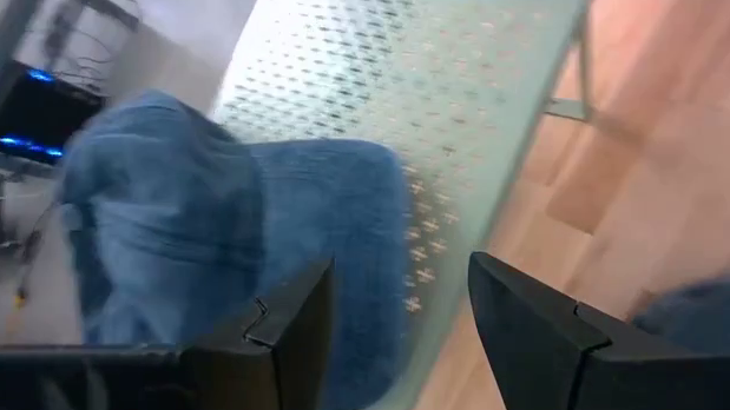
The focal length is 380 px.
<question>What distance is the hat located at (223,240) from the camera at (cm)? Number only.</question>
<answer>19.3</answer>
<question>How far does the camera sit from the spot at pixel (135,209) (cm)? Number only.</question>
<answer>19.5</answer>
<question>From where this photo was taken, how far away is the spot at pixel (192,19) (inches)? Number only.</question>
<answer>87.5</answer>
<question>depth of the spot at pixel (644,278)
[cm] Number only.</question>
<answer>27.2</answer>
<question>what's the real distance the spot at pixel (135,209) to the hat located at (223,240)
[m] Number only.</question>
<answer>0.049</answer>
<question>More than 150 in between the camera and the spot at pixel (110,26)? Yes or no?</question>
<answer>No.</answer>
